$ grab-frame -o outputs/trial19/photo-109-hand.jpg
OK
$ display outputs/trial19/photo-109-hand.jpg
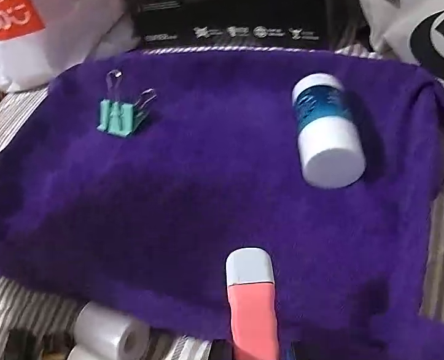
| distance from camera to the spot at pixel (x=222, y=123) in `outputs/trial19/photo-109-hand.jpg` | 0.287 metres |
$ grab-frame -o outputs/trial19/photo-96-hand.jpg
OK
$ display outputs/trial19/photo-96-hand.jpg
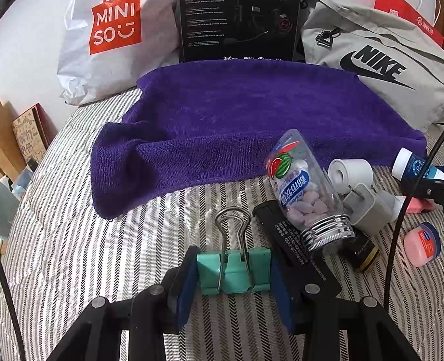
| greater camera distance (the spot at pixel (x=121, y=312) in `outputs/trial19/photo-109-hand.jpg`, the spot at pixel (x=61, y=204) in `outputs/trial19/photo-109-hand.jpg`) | The spot at pixel (x=61, y=204) in `outputs/trial19/photo-109-hand.jpg` |
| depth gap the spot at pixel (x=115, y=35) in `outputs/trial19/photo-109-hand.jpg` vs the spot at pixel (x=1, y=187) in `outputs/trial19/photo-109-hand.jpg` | 0.110 metres |
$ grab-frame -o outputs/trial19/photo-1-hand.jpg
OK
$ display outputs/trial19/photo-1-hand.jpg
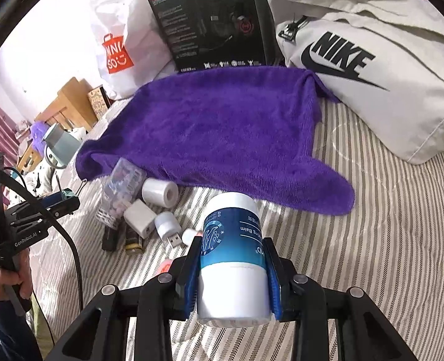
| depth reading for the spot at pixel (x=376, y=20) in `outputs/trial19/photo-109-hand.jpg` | 0.272 metres |
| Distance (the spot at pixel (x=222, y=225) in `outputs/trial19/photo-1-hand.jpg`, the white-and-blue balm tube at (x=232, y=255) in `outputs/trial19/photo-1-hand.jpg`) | 0.020 metres |
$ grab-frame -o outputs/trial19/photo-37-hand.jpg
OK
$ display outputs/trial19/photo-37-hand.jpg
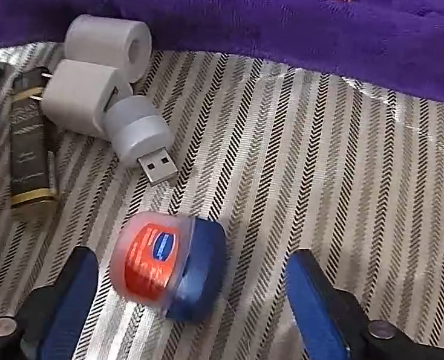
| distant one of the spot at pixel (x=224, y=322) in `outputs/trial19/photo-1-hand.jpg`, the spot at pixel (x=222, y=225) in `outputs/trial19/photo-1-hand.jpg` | The spot at pixel (x=222, y=225) in `outputs/trial19/photo-1-hand.jpg` |
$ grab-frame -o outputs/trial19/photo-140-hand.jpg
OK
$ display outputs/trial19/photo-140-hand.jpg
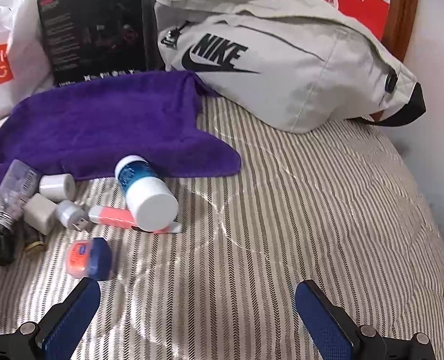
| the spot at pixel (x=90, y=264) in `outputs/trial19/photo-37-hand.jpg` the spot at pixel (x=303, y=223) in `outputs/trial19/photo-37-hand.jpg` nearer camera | The spot at pixel (x=90, y=264) in `outputs/trial19/photo-37-hand.jpg` |
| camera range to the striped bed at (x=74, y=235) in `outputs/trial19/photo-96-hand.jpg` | 0.135 metres |
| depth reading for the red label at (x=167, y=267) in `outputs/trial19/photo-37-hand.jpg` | 0.117 metres |
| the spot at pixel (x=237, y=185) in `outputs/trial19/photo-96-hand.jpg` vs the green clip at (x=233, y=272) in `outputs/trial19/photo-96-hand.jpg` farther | The spot at pixel (x=237, y=185) in `outputs/trial19/photo-96-hand.jpg` |
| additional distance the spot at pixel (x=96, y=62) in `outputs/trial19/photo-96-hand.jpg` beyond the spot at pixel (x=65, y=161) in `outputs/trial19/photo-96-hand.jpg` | 0.032 metres |
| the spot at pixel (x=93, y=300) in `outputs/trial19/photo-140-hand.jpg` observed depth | 0.084 metres |
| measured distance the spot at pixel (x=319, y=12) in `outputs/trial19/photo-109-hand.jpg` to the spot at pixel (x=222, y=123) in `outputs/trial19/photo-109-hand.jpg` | 0.138 metres |
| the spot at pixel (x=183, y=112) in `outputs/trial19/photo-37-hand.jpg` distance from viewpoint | 0.160 metres |
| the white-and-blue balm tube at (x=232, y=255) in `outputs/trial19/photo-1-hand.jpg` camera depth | 0.082 metres |
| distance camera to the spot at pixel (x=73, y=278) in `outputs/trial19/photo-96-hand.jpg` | 0.110 metres |
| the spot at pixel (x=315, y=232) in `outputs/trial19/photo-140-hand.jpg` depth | 0.207 metres |
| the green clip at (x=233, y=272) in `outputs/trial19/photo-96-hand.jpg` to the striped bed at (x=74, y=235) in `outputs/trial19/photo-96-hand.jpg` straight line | 0.140 metres |
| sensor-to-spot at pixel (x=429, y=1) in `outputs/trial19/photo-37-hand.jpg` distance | 0.125 metres |
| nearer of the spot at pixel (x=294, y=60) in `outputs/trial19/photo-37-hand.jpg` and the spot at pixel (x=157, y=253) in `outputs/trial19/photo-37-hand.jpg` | The spot at pixel (x=157, y=253) in `outputs/trial19/photo-37-hand.jpg` |
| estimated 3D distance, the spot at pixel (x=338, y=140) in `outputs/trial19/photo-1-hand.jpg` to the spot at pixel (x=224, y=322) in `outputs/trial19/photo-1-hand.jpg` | 0.221 metres |
